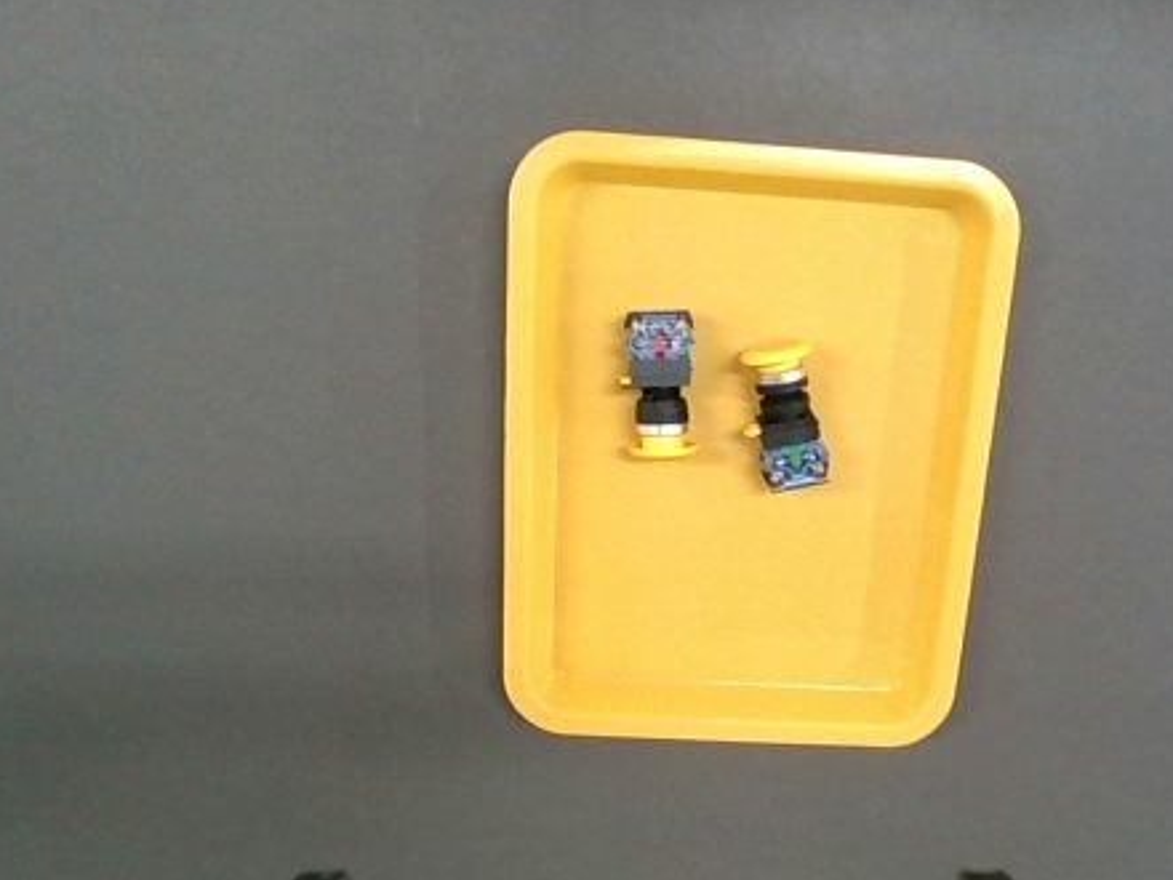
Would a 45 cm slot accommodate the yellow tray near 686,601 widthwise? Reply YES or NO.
YES
